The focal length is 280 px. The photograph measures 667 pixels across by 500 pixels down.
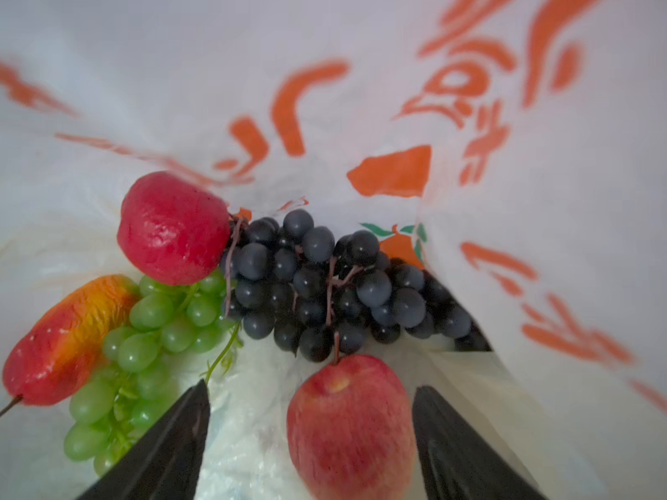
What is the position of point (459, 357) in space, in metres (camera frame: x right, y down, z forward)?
(0.076, 0.061, 0.179)

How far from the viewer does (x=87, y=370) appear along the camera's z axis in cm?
14.8

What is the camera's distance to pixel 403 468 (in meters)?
0.119

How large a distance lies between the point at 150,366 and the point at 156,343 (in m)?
0.012

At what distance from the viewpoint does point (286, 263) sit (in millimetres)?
160

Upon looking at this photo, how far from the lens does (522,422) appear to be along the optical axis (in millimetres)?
161

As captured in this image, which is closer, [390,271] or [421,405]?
[421,405]

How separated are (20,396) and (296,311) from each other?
150 millimetres

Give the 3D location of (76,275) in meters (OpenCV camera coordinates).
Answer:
(-0.211, 0.020, 0.213)

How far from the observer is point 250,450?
0.513ft

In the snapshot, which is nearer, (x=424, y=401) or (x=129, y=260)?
(x=424, y=401)

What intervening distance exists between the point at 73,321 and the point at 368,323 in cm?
17.3

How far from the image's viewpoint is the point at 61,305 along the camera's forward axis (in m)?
0.155

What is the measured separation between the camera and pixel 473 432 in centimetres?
7.6

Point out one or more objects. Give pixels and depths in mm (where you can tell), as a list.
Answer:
- plastic bag (45, 195)
- pinkish fruit (347, 429): 122 mm

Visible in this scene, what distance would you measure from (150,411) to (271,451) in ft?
0.233

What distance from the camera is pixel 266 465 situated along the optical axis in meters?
0.153
